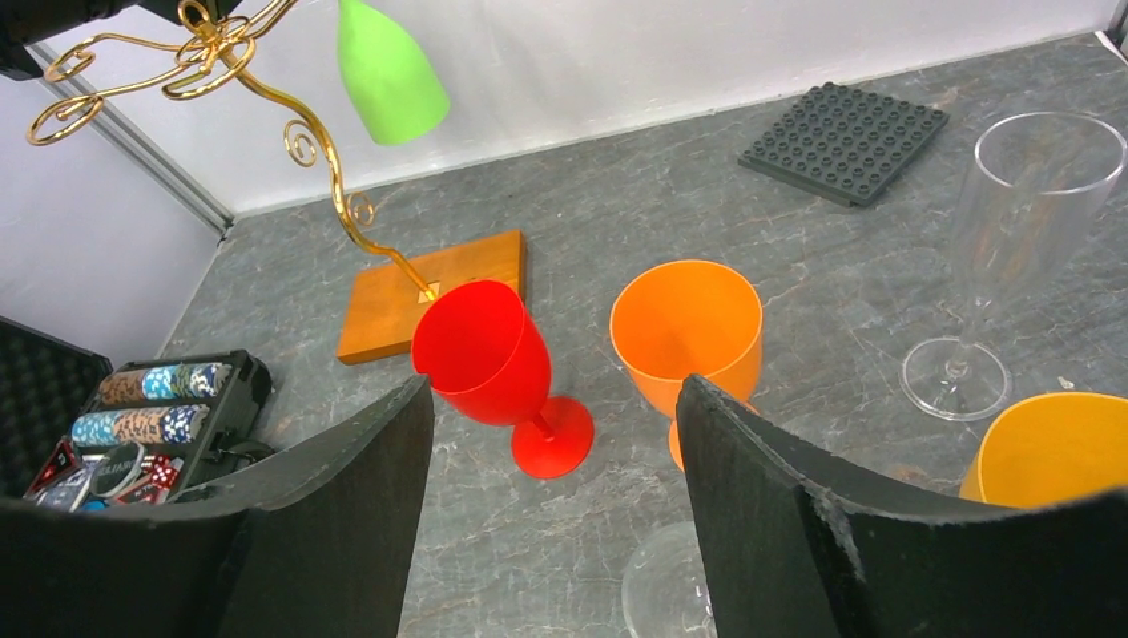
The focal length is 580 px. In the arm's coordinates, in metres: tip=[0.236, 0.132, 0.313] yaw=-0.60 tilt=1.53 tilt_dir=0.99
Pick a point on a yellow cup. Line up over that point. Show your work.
Yellow cup: pixel (1051, 459)
Going straight down, the gripper lands at: (714, 607)
Gap right in the image ≈ 0.171 m
Gap up in the image ≈ 0.028 m
Image right, in the arm's axes = (cos(yaw), sin(yaw)) = (cos(-0.60), sin(-0.60)) = (0.825, -0.565)
Image up, in the arm's axes = (-sin(yaw), cos(yaw)) = (0.565, 0.825)
Move = gap right × image right + gap up × image up = 0.171 × (0.825, -0.565) + 0.028 × (0.565, 0.825) = (0.157, -0.074) m
Goal = tip + move = (0.236, 0.132) + (0.157, -0.074) = (0.393, 0.058) m
Distance to move = √(0.157² + (-0.074)²) = 0.174 m
Lined up to begin with (within 0.02 m)? 0.174 ≥ 0.02, so no
